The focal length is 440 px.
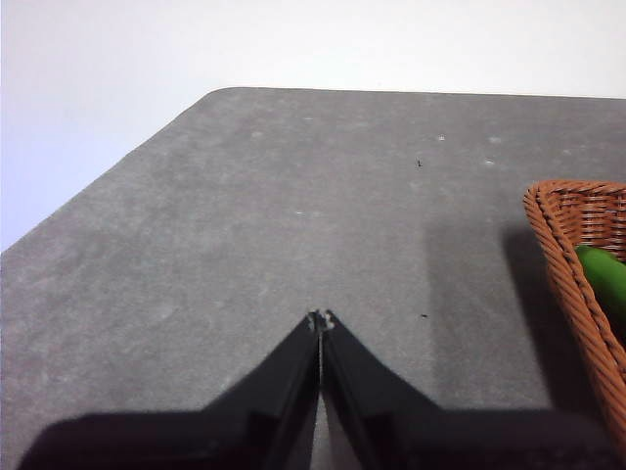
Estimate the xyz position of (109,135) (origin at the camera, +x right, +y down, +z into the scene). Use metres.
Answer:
(-0.386, -0.183, 0.816)

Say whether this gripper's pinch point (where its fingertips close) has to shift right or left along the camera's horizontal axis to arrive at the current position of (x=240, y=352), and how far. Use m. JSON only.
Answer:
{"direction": "left", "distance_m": 0.049}

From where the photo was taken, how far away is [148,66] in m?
0.748

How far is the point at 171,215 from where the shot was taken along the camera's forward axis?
40.9 cm

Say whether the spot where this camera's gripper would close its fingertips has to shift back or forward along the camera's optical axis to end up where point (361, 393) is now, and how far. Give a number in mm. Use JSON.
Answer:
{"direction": "back", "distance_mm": 49}

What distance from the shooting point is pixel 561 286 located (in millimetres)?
233

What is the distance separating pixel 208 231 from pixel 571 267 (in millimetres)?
274

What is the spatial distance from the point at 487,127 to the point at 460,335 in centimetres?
39.6

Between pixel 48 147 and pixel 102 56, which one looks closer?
pixel 102 56

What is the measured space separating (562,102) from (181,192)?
57.8cm

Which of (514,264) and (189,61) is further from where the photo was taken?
(189,61)

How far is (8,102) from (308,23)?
1.881 ft

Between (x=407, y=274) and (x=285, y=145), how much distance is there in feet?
0.927

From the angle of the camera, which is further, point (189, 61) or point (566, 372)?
point (189, 61)

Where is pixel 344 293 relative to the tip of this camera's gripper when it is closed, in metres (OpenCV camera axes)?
(0.018, 0.014, 0.185)

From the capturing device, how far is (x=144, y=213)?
411 mm

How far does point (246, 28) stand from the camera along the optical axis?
698 mm

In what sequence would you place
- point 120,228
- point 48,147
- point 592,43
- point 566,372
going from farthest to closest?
point 48,147
point 592,43
point 120,228
point 566,372

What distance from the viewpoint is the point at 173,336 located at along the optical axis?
0.929 feet

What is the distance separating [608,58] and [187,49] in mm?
650

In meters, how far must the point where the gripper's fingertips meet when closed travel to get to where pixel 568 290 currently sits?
0.158

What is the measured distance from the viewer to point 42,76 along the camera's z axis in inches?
31.08

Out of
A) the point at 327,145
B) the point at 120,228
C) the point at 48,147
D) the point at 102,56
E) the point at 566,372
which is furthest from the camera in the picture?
the point at 48,147

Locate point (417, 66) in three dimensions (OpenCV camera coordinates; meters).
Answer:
(0.150, -0.263, 0.691)

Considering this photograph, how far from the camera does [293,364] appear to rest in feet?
0.316

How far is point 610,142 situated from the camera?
1.770ft

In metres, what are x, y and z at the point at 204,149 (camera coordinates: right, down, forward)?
(-0.141, -0.106, 0.545)
